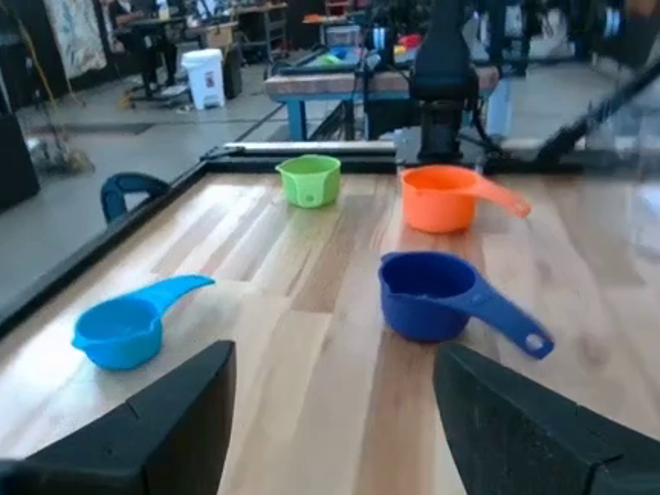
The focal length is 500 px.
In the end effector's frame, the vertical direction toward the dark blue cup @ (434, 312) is down.
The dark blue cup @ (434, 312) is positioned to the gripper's right.
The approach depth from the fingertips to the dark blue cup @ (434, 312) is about 0.237 m.
